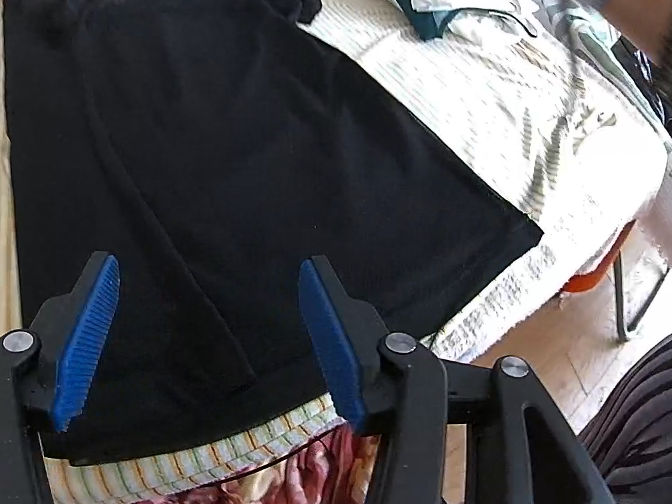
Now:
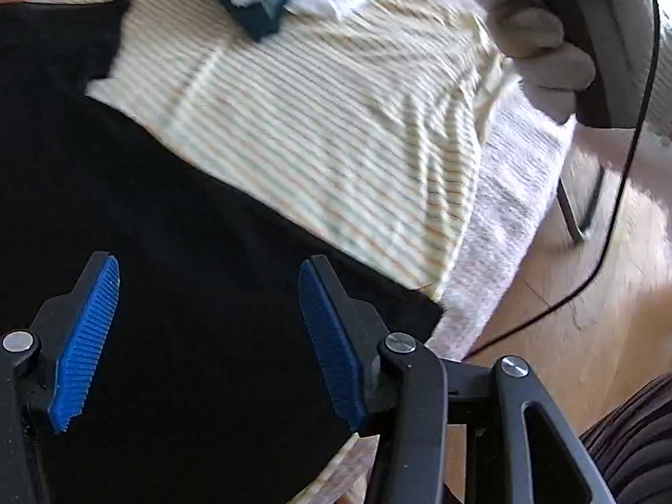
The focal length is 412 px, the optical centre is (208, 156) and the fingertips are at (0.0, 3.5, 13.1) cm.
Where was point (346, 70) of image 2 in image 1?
[486, 79]
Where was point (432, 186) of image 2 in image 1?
[537, 166]
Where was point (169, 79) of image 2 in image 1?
[357, 40]
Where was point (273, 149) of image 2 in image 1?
[432, 104]
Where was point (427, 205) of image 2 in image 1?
[533, 175]
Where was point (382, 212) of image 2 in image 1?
[503, 168]
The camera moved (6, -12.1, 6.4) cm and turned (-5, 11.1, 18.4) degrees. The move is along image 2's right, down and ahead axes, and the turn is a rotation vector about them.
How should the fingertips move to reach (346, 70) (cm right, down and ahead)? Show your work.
Match in image 1: (486, 79)
Lens distortion: too large to triangulate
Depth by eye ≈ 33.8 cm
Right of the camera ≈ 12.0 cm
Down from the camera ≈ -7.5 cm
Offset = (right, down, depth) − fingertips = (12.0, -7.5, 33.8) − (0.0, 3.5, 13.1) = (12.0, -11.0, 20.7) cm
Would closing now pinch that exact spot? no
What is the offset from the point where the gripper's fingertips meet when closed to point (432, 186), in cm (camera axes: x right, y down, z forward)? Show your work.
Match in image 1: (537, 166)
Lens distortion: too large to triangulate
Depth by eye ≈ 25.7 cm
Right of the camera ≈ 15.6 cm
Down from the camera ≈ 2.1 cm
Offset = (right, down, depth) − fingertips = (15.6, 2.1, 25.7) − (0.0, 3.5, 13.1) = (15.6, -1.4, 12.6) cm
Would closing now pinch that exact spot? no
